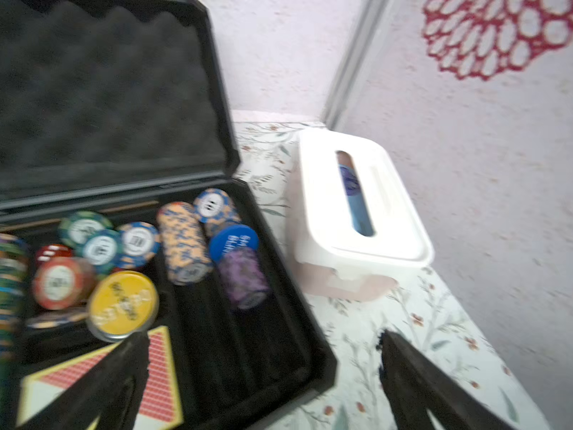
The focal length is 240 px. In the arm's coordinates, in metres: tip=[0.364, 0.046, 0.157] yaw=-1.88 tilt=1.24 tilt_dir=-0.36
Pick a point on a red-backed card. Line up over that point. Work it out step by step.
Red-backed card: pixel (159, 375)
Going straight down, the gripper lands at: (244, 397)
Offset right in the image ≈ -0.063 m
Offset up in the image ≈ 0.011 m
Image right, in the arm's axes = (cos(yaw), sin(yaw)) = (cos(-1.88), sin(-1.88)) = (-0.304, -0.953)
Image up, in the arm's axes = (-sin(yaw), cos(yaw)) = (0.953, -0.304)
Move = offset right × image right + offset up × image up = -0.063 × (-0.304, -0.953) + 0.011 × (0.953, -0.304) = (0.030, 0.057) m
New position = tip + move = (0.364, 0.046) + (0.030, 0.057) = (0.394, 0.103) m
Length of the move = √(0.030² + 0.057²) = 0.064 m
Lined up already (within 0.02 m)? 0.064 ≥ 0.02, so no
